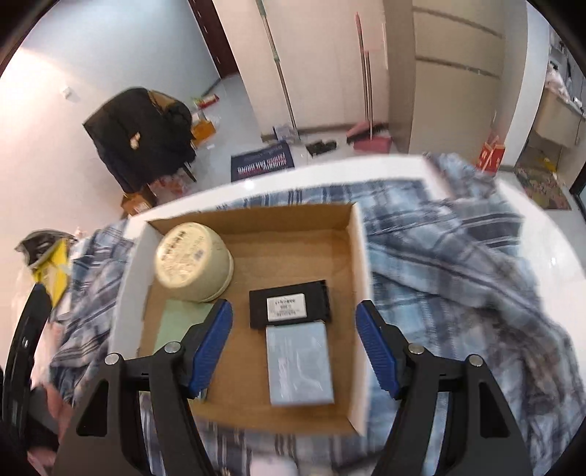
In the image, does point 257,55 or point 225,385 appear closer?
point 225,385

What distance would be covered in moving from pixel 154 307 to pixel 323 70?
57.10 inches

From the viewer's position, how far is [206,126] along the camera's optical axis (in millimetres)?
1787

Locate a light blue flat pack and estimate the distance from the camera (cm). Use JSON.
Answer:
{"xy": [300, 366], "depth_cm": 14.8}

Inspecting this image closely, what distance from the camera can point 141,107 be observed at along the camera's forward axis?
857mm

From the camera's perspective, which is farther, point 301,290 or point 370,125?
point 370,125

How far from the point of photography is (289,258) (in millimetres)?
214

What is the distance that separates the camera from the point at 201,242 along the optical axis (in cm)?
18.5

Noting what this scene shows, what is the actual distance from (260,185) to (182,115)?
112.3 cm

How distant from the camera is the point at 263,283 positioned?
8.16 inches

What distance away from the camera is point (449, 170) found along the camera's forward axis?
22.0 cm

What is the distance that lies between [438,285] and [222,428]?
22.6 cm

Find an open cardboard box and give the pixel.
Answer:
(359, 293)

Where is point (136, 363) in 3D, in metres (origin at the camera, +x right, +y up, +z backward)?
(-0.060, -0.046, -0.062)

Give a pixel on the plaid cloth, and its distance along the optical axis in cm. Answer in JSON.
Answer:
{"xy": [458, 278], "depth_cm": 14.7}

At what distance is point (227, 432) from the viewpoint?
13.5cm

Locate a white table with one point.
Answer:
[542, 234]

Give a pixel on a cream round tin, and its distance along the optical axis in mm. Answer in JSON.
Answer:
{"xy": [194, 262], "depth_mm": 178}

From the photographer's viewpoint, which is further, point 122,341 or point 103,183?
point 103,183

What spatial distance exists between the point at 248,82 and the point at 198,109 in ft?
5.174

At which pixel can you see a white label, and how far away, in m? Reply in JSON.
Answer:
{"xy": [289, 306], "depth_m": 0.175}

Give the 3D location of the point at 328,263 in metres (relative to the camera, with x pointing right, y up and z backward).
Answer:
(0.033, -0.018, -0.203)

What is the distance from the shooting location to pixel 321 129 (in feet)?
4.772
